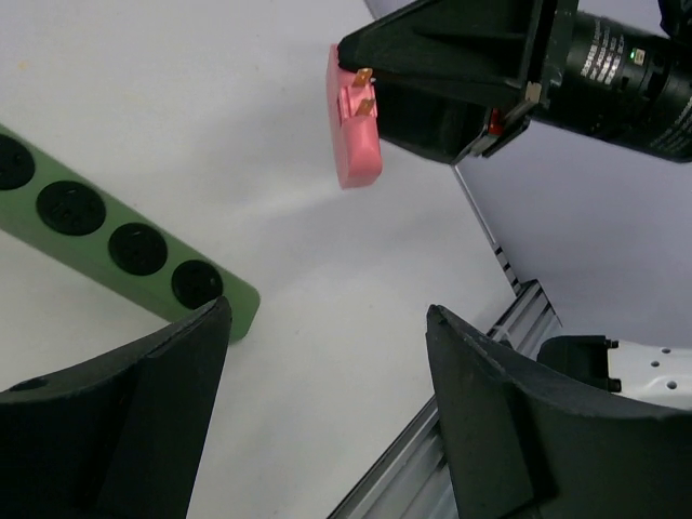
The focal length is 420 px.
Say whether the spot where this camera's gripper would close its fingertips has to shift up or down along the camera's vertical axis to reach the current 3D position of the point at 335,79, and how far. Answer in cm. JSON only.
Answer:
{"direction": "up", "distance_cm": 10.2}

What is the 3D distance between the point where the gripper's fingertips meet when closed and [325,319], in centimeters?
25.0

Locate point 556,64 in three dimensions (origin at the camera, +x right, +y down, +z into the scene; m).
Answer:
(0.097, -0.091, 0.193)

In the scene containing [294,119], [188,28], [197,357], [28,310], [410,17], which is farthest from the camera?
[294,119]

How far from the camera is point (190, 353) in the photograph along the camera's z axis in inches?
4.46

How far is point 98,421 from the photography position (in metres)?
0.07

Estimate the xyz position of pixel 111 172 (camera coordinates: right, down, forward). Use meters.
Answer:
(-0.172, -0.066, 0.311)

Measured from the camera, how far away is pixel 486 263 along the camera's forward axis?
0.63 meters

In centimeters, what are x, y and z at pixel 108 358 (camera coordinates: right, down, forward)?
(-5.2, 2.1, 9.3)

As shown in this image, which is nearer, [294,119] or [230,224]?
[230,224]

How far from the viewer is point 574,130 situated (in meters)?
0.24

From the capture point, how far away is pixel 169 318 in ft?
0.97

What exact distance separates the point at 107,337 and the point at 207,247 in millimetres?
101

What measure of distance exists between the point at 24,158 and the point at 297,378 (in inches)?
9.62

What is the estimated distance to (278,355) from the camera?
35.1 cm

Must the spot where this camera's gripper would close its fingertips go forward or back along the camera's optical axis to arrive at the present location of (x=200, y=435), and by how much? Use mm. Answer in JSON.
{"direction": "back", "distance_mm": 27}

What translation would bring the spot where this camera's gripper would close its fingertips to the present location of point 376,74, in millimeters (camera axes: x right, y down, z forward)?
(20, -102, 41)

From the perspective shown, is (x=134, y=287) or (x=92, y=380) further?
(x=134, y=287)

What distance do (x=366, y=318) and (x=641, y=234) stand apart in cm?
44.6

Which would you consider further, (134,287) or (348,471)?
(348,471)

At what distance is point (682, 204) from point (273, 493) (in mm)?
613

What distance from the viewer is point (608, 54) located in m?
0.20

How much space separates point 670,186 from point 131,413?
0.69 metres

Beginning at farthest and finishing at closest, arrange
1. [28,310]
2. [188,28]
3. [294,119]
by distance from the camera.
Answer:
[294,119]
[188,28]
[28,310]

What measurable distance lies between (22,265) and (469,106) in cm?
28.7

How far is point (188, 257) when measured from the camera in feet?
0.97

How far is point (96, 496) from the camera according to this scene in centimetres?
7.4
